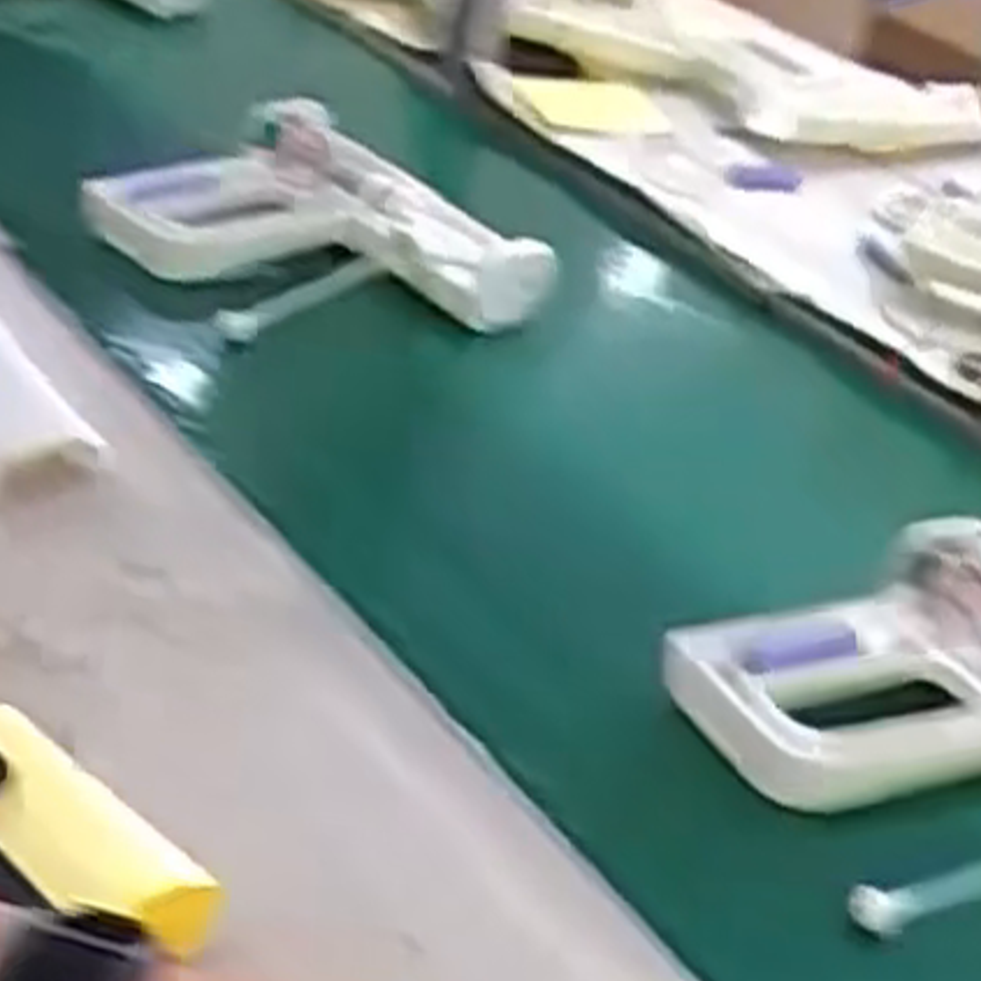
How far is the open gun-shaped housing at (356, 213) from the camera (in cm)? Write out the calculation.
Opposite edges: (82, 183), (556, 279)
Physical size ≈ 27.7 cm
Apparent size = sqrt((556 - 82)^2 + (279 - 183)^2) = 484 px
Focal length ≈ 1710 px
Depth = focal length * physical size / apparent size = 1710 * 27.7 / 484 = 97.9 cm
